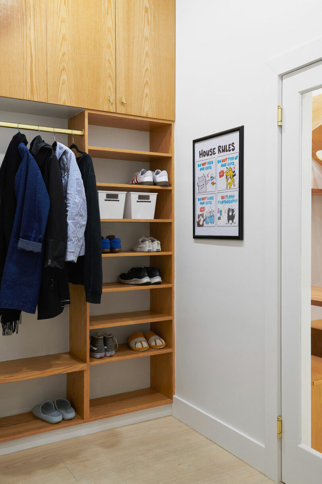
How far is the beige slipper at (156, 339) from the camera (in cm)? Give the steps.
Edges: (151, 330), (159, 349)
True size across the line of sight ~ 13.8 cm
Size in the image = sqrt((159 - 151)**2 + (349 - 330)**2) = 21 px
Focal length ~ 420 px
Distance from the camera = focal length * true size / size in the image = 420 * 13.8 / 21 = 276.0 cm
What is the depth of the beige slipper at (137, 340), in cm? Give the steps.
Edges: (127, 342), (147, 342)
True size across the line of sight ~ 13.6 cm
Size in the image = 147 - 127 = 20 px
Distance from the camera = focal length * true size / size in the image = 420 * 13.6 / 20 = 285.6 cm
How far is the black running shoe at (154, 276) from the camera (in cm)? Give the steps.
Edges: (151, 266), (157, 284)
True size across the line of sight ~ 12.7 cm
Size in the image = sqrt((157 - 151)**2 + (284 - 266)**2) = 19 px
Distance from the camera = focal length * true size / size in the image = 420 * 12.7 / 19 = 280.7 cm
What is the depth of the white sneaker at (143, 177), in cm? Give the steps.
Edges: (130, 182), (153, 182)
True size across the line of sight ~ 15.6 cm
Size in the image = 153 - 130 = 23 px
Distance from the camera = focal length * true size / size in the image = 420 * 15.6 / 23 = 284.9 cm
